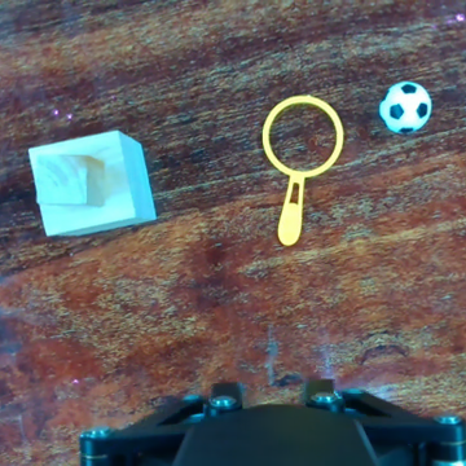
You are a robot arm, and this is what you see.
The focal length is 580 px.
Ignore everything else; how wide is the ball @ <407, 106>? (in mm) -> 32 mm.
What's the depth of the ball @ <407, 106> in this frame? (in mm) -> 389 mm.
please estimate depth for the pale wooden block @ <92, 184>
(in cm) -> 35.1 cm.
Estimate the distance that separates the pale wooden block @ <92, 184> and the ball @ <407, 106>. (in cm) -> 20.8 cm.
